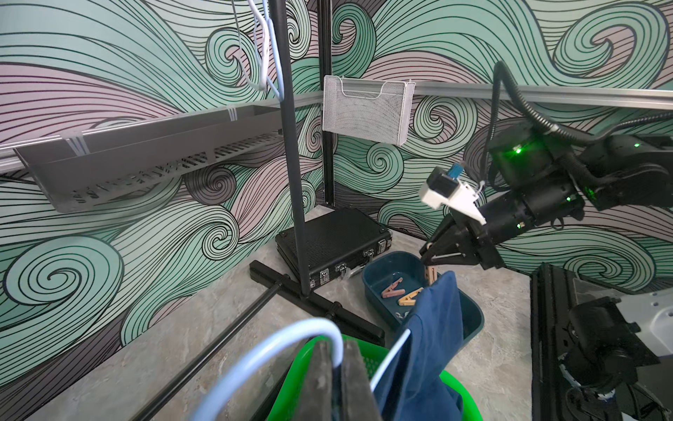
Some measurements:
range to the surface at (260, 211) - 76.4 cm
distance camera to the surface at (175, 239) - 56.7 cm
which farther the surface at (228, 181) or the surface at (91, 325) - the surface at (228, 181)
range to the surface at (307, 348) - 39.2 cm
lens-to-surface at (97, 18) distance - 37.9 cm
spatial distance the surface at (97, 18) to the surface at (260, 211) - 50.2 cm
